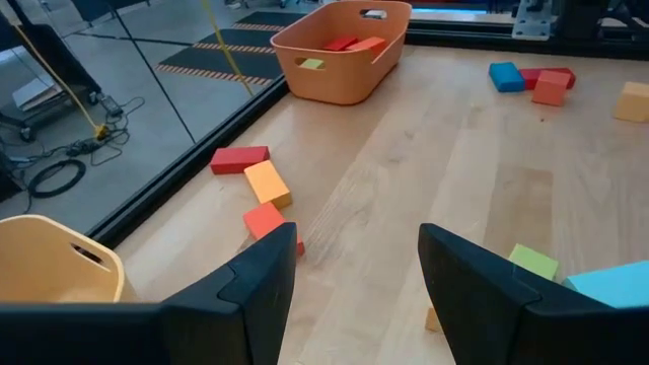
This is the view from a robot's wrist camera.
Question: Which side would I find the far-middle blocks on relative to my fingers, left or right?
Answer: Left!

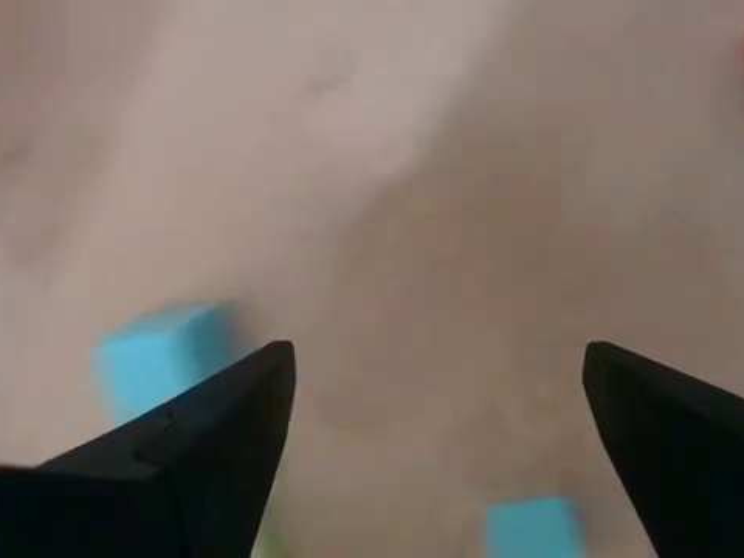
Question: Which side would I find the small light-blue block seen at (x=163, y=357) on relative to my fingers, left or right?
Answer: Left!

